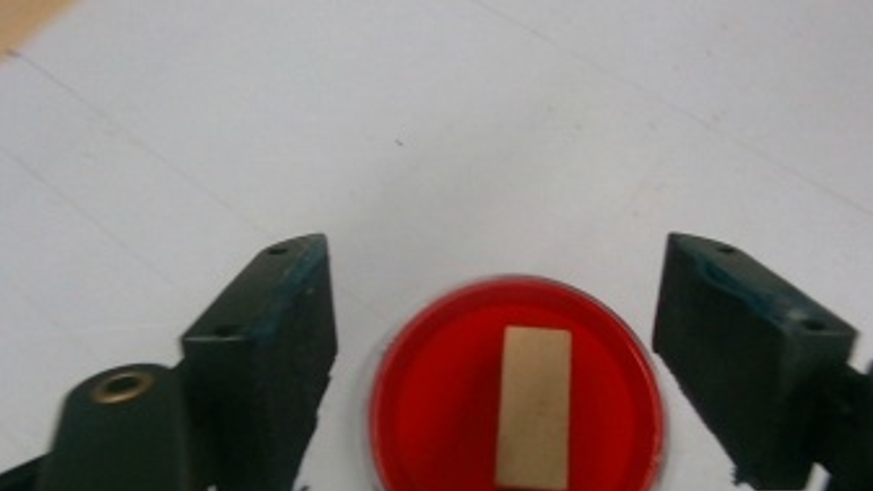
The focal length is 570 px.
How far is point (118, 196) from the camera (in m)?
0.19
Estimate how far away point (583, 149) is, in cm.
19.0
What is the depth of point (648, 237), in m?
0.18
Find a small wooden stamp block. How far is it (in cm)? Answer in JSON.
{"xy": [533, 406], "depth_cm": 12.3}
